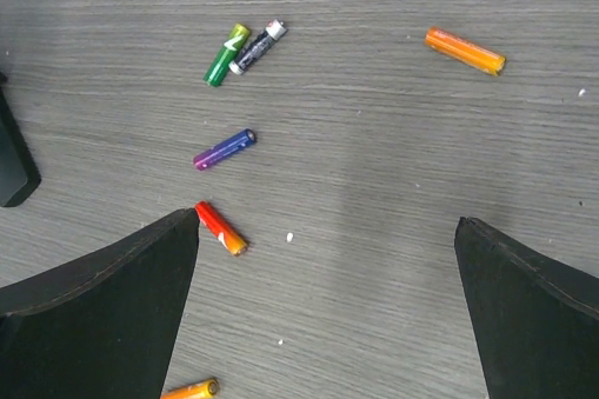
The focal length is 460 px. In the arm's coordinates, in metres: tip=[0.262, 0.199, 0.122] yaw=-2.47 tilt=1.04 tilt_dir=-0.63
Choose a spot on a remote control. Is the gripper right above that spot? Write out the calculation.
Remote control: at (14, 175)
Going straight down, the gripper lands at: (409, 222)
Offset right in the picture ≈ -0.302 m
Offset up in the picture ≈ 0.031 m
Picture right, in the arm's axes = (cos(yaw), sin(yaw)) = (cos(-2.47), sin(-2.47)) = (-0.783, -0.622)
Picture up, in the arm's axes = (-sin(yaw), cos(yaw)) = (0.622, -0.783)
Move = offset right × picture right + offset up × picture up = -0.302 × (-0.783, -0.622) + 0.031 × (0.622, -0.783) = (0.256, 0.164) m
Target = tip + move = (0.262, 0.199) + (0.256, 0.164) = (0.518, 0.363) m
Distance to move = √(0.256² + 0.164²) = 0.304 m
Lined up (within 0.02 m)? 0.304 ≥ 0.02, so no
